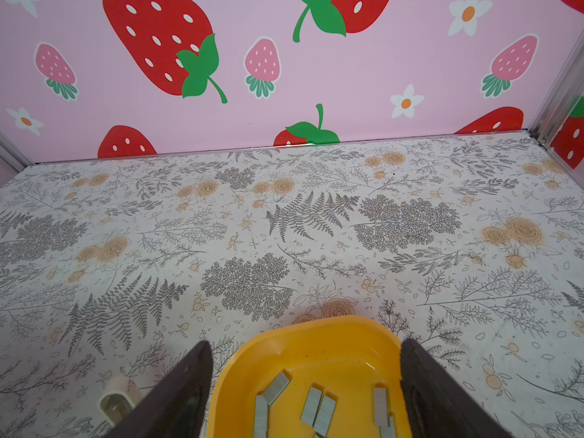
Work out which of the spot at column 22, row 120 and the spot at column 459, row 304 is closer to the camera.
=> The spot at column 459, row 304.
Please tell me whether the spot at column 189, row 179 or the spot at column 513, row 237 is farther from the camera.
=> The spot at column 189, row 179.
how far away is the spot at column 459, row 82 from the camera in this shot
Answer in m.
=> About 0.440 metres.
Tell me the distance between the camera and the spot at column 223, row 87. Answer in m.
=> About 0.494 metres.
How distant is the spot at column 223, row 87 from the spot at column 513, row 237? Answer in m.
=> About 0.542 metres.
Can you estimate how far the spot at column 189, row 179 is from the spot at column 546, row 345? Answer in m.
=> About 0.568 metres.
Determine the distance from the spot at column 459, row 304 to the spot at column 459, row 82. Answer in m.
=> About 0.390 metres.
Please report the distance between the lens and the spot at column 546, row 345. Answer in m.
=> About 0.238 metres.
